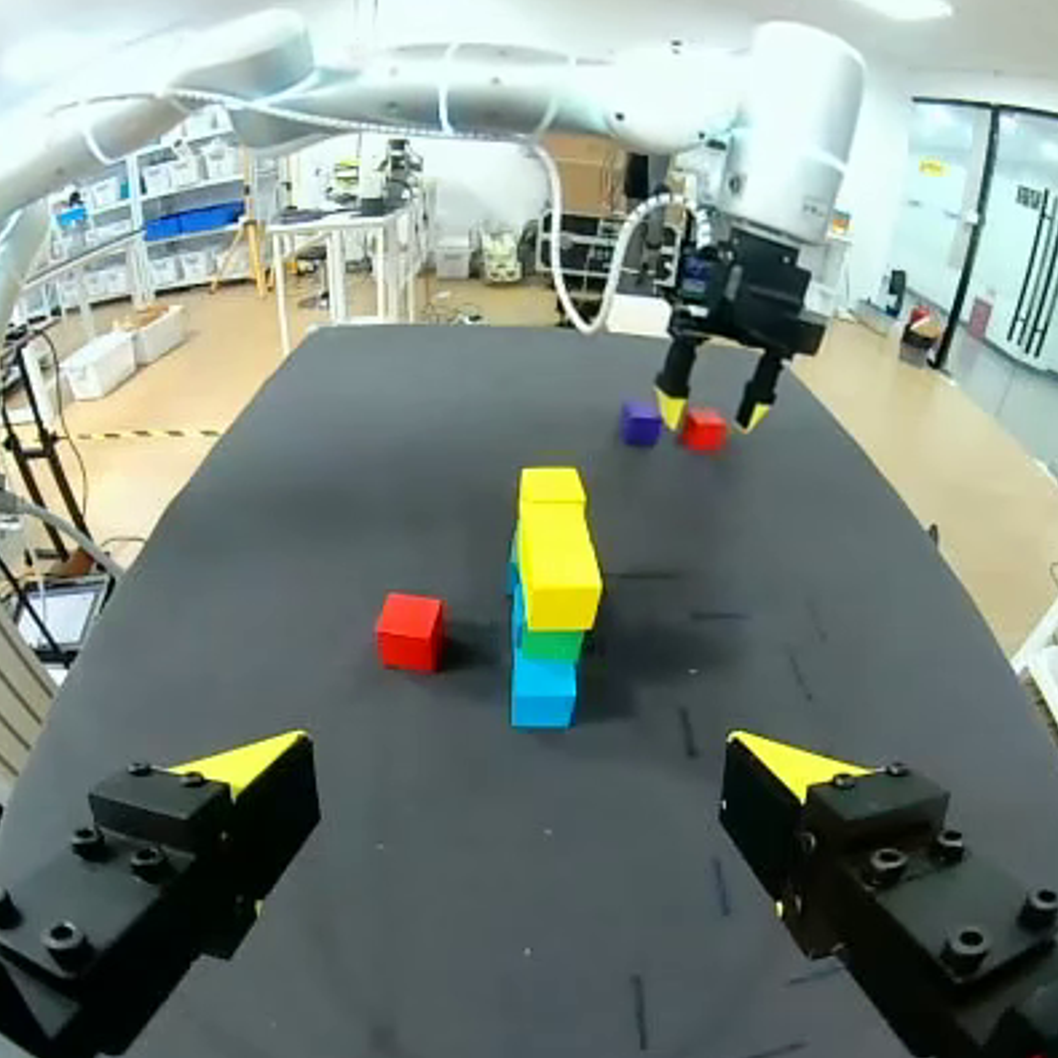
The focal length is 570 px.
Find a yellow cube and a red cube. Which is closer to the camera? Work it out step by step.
Yellow cube: pixel (561, 563), depth ≈ 25.1 cm
Red cube: pixel (411, 622), depth ≈ 29.6 cm
Compare the depths: 25.1 < 29.6
Closer to the camera: yellow cube
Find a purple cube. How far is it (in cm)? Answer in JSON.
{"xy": [644, 427], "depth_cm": 50.9}
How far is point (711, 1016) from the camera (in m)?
0.170
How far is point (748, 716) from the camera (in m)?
0.297
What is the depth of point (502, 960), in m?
0.191
